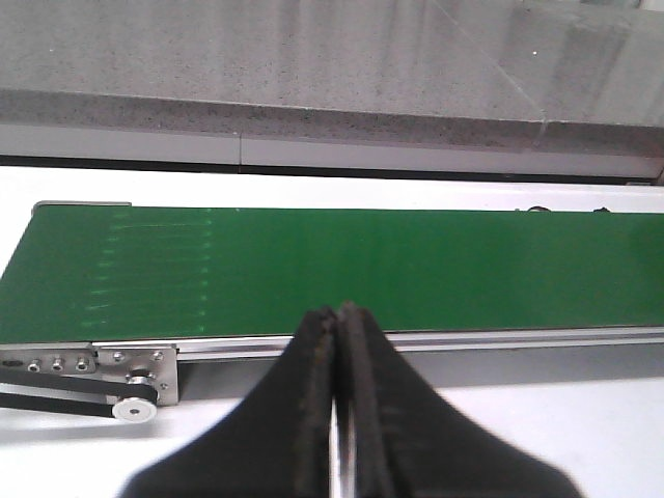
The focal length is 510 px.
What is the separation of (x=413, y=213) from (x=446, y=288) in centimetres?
10.0

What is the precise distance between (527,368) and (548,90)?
427 mm

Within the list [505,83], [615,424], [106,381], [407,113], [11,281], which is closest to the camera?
[106,381]

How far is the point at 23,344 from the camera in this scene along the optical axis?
32.6 centimetres

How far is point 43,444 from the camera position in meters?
0.348

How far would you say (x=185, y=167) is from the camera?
0.627 metres

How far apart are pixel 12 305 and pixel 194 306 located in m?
0.121

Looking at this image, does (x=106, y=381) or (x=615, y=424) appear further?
(x=615, y=424)

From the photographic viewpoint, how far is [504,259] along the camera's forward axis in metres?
0.450

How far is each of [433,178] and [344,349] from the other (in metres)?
0.596

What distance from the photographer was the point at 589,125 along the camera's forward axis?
0.642 metres

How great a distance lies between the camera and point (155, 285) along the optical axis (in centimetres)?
38.1

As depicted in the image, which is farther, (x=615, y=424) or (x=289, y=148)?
(x=289, y=148)

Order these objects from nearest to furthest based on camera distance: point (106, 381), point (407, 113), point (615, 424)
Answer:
point (106, 381) < point (615, 424) < point (407, 113)

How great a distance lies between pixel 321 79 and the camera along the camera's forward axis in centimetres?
65.0

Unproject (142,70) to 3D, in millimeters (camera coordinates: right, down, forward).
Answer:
(-225, -184, 605)

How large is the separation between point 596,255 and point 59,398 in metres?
0.447

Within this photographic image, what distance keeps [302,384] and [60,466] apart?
33.9 cm

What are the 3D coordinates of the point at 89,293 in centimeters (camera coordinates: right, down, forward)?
(-17.5, 4.8, 36.8)

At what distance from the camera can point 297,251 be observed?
42.9cm

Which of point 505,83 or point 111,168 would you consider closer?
point 111,168

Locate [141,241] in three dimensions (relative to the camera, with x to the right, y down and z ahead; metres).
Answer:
(-0.156, 0.012, 0.418)

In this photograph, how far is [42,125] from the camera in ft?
1.852
